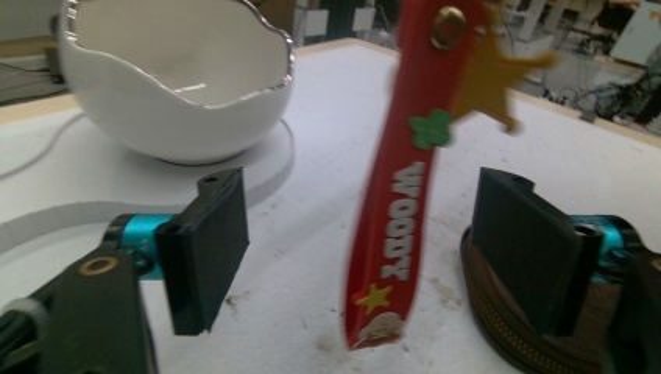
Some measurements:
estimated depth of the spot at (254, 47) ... 10.2 inches
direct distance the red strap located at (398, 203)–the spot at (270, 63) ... 7.5 inches
